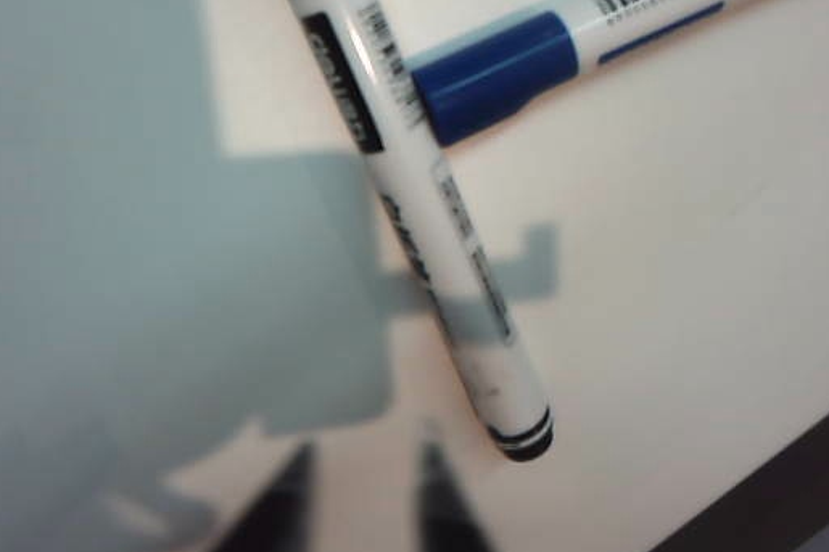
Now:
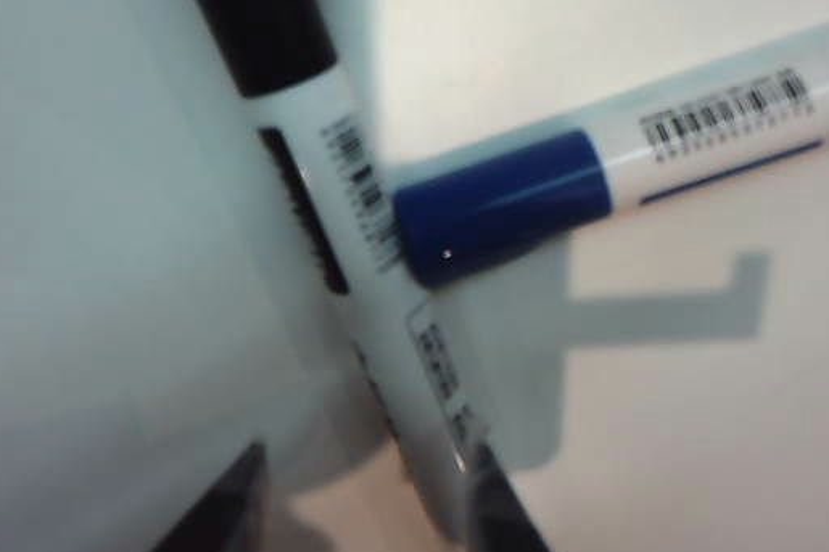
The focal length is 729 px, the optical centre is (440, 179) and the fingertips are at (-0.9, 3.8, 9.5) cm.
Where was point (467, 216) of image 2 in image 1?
[471, 82]
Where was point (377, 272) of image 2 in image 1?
[406, 130]
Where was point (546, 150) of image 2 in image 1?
[527, 26]
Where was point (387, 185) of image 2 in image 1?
[407, 63]
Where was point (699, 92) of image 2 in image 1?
out of view
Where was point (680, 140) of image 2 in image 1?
[624, 9]
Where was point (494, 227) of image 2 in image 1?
[492, 89]
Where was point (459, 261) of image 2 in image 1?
[468, 122]
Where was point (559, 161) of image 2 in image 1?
[536, 33]
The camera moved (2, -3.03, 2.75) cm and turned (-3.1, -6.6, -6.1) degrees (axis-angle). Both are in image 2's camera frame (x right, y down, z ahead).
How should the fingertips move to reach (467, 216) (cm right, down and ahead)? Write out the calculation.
Same point in image 1: (471, 82)
Lens distortion: small
Corrected for the turn = (471, 82) rotated by (3.1, 6.6, 6.1) degrees = (569, 49)
Shift in y = 49 − 216 = -167 px
Pixels from centre = 49 − 179 = -130 px
Depth = (focal length × move down − pixels from centre × move ahead) / shift = (729 × (-3.03) − (-130) × 2.75) / (-167) = (-2208.87 − (-357.5)) / (-167) = -1851.37 / (-167) = 11.1 cm
Right of the camera = (x − centre x) × depth / focal length = (467 − 440) × 11.1 / 729 = 0.4 cm
Down from the camera = (y − centre y) × depth / focal length = (216 − 179) × 11.1 / 729 = 0.6 cm
Offset = (right, down, depth) − fingertips = (0.4, 0.6, 11.1) − (-0.9, 3.8, 9.5) = (1.3, -3.2, 1.6) cm
If I closed now, would that point be between the fingertips? no
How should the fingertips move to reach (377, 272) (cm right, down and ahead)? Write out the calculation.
Same point in image 1: (406, 130)
Lens distortion: small
Corrected for the turn = (406, 130) rotated by (3.1, 6.6, 6.1) degrees = (498, 91)
Shift in y = 91 − 272 = -181 px
Pixels from centre = 91 − 179 = -88 px
Depth = (focal length × move down − pixels from centre × move ahead) / shift = (729 × (-3.03) − (-88) × 2.75) / (-181) = (-2208.87 − (-242)) / (-181) = -1966.87 / (-181) = 10.9 cm
Right of the camera = (x − centre x) × depth / focal length = (377 − 440) × 10.9 / 729 = -0.9 cm
Down from the camera = (y − centre y) × depth / focal length = (272 − 179) × 10.9 / 729 = 1.4 cm
Offset = (right, down, depth) − fingertips = (-0.9, 1.4, 10.9) − (-0.9, 3.8, 9.5) = (0.0, -2.4, 1.4) cm
If I closed now, would that point be between the fingertips? no
